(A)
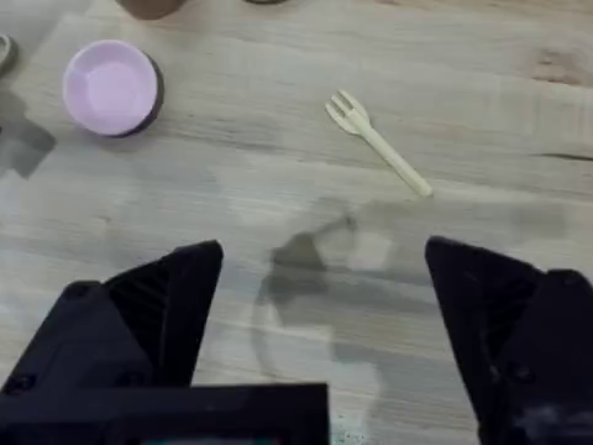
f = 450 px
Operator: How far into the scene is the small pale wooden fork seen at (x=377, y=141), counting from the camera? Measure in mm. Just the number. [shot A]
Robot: 360
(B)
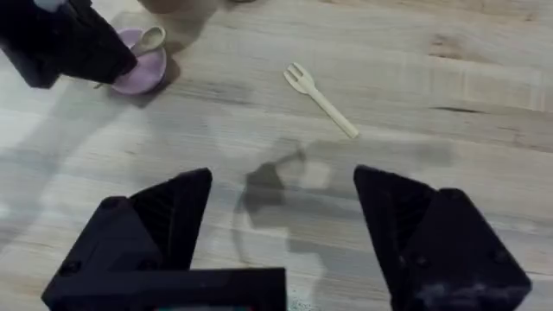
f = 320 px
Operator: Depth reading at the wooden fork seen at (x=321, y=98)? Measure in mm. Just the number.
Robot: 363
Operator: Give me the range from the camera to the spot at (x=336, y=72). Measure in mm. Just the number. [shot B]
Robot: 370
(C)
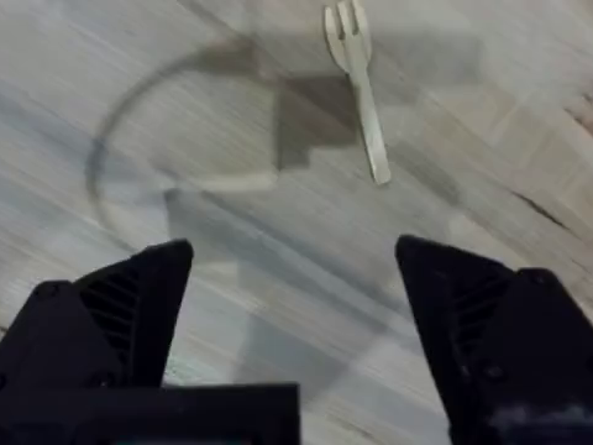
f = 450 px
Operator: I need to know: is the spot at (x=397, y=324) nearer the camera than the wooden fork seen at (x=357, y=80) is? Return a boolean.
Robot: false
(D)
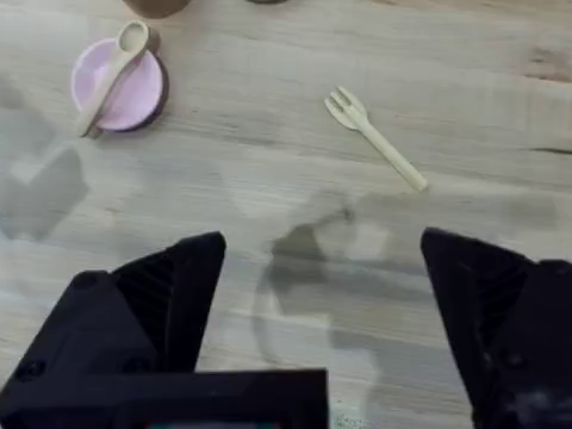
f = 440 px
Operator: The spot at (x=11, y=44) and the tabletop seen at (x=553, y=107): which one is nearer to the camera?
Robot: tabletop seen at (x=553, y=107)
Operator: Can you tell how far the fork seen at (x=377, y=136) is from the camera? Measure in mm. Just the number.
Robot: 357
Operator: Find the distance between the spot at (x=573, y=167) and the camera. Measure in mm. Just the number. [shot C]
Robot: 313
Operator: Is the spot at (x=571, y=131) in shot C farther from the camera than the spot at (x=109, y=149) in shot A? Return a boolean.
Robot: false
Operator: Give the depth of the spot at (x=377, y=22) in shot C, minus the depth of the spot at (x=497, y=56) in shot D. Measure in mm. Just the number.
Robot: -90
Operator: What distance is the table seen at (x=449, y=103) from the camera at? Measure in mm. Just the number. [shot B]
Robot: 364
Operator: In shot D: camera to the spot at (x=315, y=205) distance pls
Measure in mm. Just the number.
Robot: 371
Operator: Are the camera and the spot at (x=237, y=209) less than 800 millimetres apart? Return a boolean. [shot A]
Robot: true
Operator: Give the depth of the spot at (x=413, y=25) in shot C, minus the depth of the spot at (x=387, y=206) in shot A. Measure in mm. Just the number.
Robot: -100
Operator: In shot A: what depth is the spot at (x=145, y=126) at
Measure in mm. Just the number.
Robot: 383
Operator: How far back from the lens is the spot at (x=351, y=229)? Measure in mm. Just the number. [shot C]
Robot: 310
